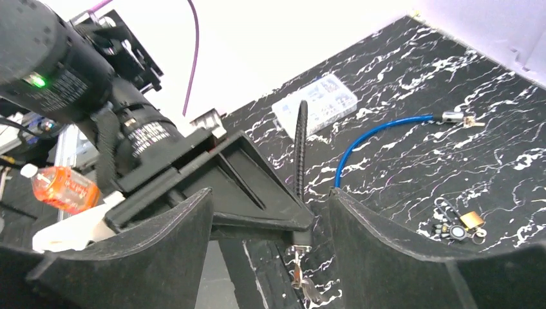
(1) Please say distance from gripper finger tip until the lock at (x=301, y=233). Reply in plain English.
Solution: Roughly 2.3 inches.
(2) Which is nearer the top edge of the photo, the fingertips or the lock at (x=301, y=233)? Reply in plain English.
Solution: The fingertips are closer to the top edge than the lock at (x=301, y=233).
